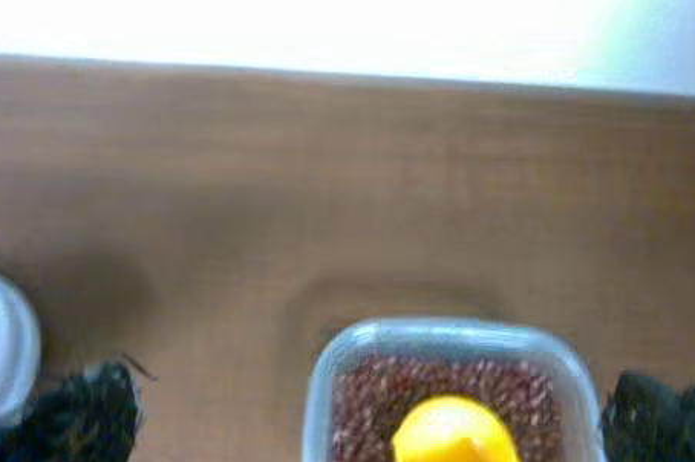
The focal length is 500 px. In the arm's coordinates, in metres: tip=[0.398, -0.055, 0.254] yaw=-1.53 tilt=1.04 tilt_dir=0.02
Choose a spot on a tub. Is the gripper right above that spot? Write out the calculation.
Tub: pixel (328, 393)
Going straight down, the gripper lands: below the image
Error right in the image ~ -0.022 m
Error up in the image ~ 0.050 m
Image right, in the arm's axes = (cos(yaw), sin(yaw)) = (cos(-1.53), sin(-1.53)) = (0.041, -0.999)
Image up, in the arm's axes = (-sin(yaw), cos(yaw)) = (0.999, 0.041)
Move = error right * image right + error up * image up = -0.022 * (0.041, -0.999) + 0.050 * (0.999, 0.041) = (0.049, 0.024) m
Goal = tip + move = (0.398, -0.055) + (0.049, 0.024) = (0.447, -0.031) m
Length of the move = sqrt(0.049**2 + 0.024**2) = 0.055 m
Lined up (within 0.02 m)? 0.055 >= 0.02, so no
